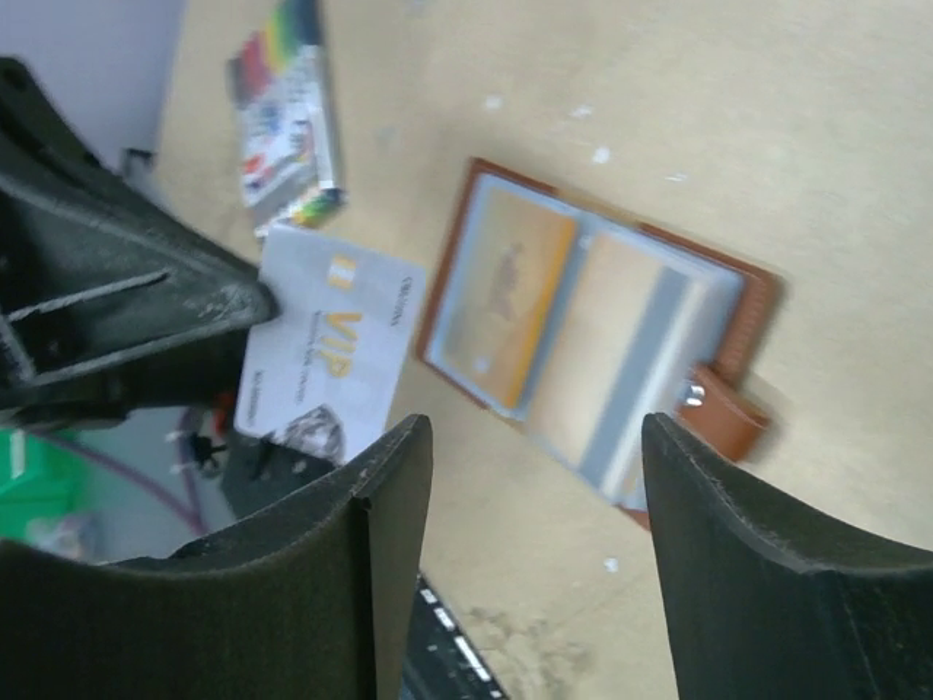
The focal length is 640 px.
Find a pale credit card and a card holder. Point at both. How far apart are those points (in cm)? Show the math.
Pale credit card: at (327, 353), depth ≈ 22.2 cm
Card holder: at (592, 328), depth ≈ 24.3 cm
Gap across the image ≈ 9.5 cm
Depth gap = 24.3 - 22.2 = 2.1 cm
Total distance = √(gap across the image² + depth gap²) = √(9.5² + 2.1²) = 9.7 cm
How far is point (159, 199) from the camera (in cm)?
58.4
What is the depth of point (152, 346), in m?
0.212
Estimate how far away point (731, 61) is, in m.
0.216
